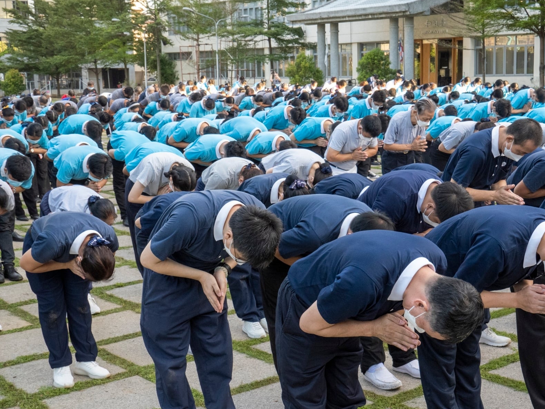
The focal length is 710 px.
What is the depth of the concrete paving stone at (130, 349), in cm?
521.1
